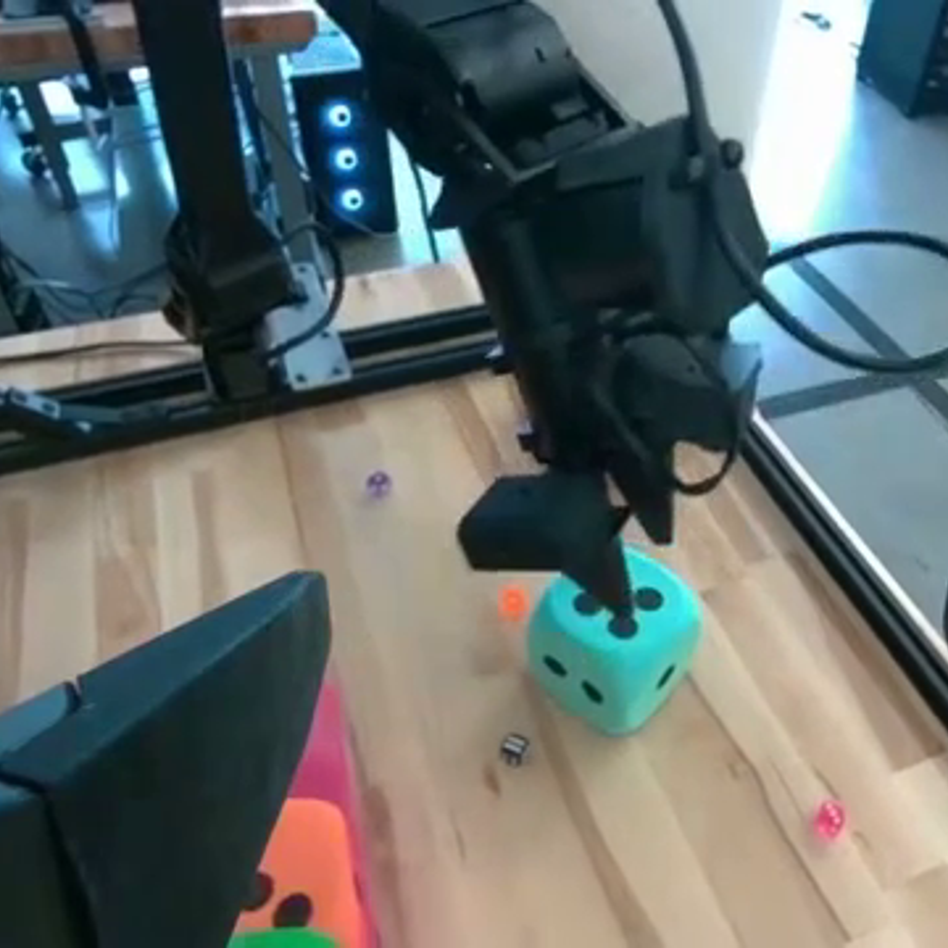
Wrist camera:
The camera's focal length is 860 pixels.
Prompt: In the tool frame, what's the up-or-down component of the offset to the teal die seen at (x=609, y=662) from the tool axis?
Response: Just 213 mm down.

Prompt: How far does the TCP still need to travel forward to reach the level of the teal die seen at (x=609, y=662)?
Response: Something like 315 mm.

